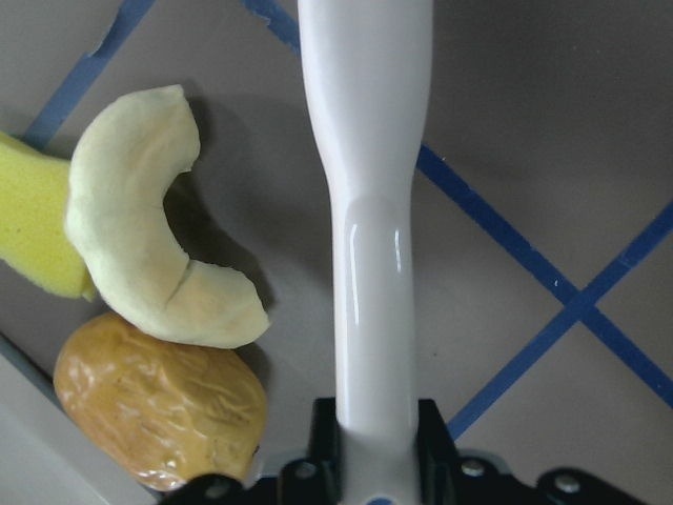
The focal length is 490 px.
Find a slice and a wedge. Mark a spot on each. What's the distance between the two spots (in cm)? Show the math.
Slice: pixel (146, 263), depth ≈ 18.1 cm
Wedge: pixel (32, 225), depth ≈ 19.2 cm
Difference in the image plane ≈ 5.2 cm
Depth difference = 19.2 - 18.1 = 1.1 cm
Total distance = √(difference in the image plane² + depth difference²) = √(5.2² + 1.1²) = 5.3 cm
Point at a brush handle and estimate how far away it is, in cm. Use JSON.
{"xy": [369, 253], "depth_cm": 13.2}
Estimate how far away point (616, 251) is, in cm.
22.5
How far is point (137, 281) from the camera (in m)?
0.180
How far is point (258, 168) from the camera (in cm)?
21.6
